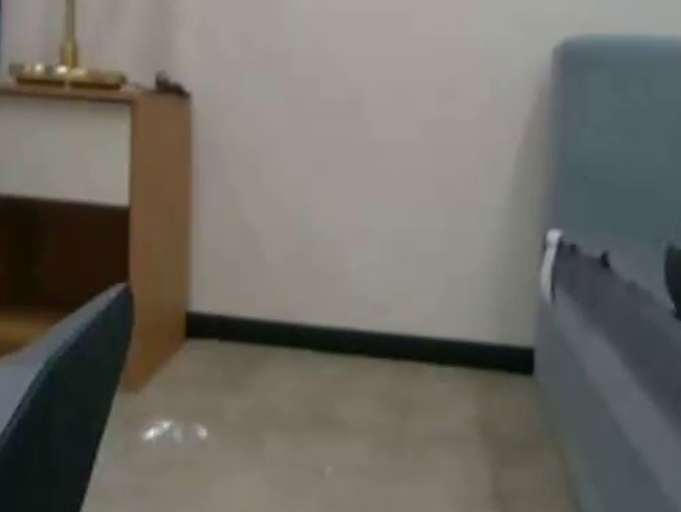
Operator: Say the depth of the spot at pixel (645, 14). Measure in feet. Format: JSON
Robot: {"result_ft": 4.6}
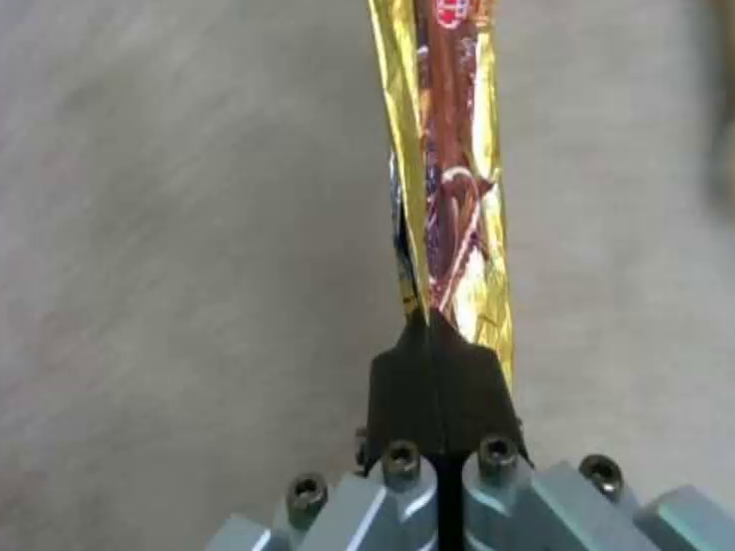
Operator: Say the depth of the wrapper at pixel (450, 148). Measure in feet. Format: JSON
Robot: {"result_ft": 0.4}
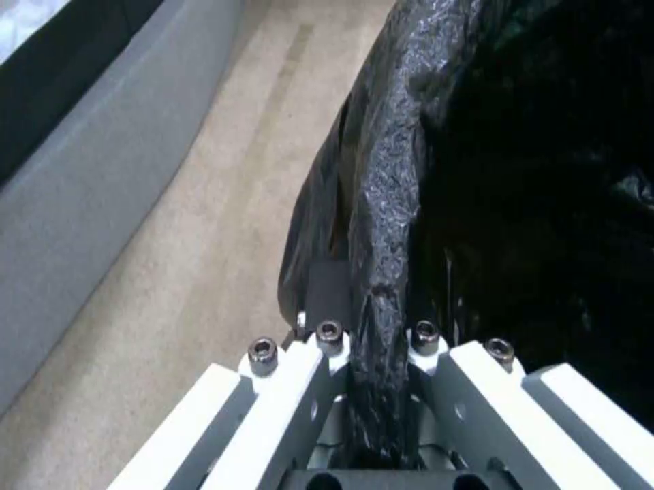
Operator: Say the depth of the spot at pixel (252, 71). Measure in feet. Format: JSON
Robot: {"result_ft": 2.8}
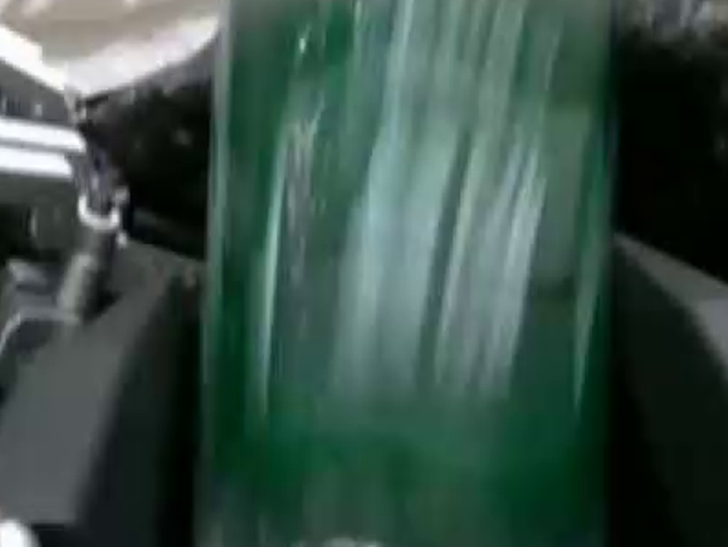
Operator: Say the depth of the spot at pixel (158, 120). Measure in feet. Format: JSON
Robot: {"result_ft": 0.7}
